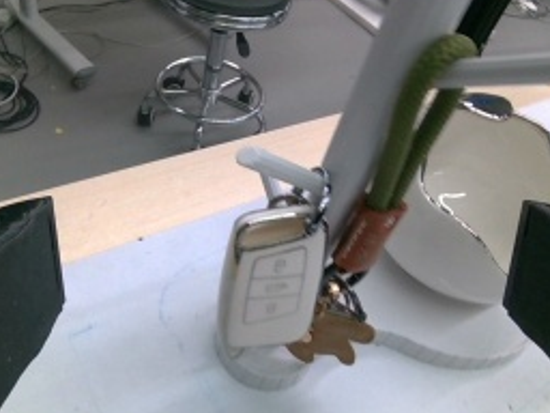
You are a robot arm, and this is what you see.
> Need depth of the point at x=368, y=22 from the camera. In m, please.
2.074m
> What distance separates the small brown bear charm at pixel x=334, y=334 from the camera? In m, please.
0.221m
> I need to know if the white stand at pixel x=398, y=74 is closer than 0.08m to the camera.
no
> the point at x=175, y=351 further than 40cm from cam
no
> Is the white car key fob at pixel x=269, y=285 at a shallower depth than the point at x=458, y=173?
yes
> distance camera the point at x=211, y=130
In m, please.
1.377m
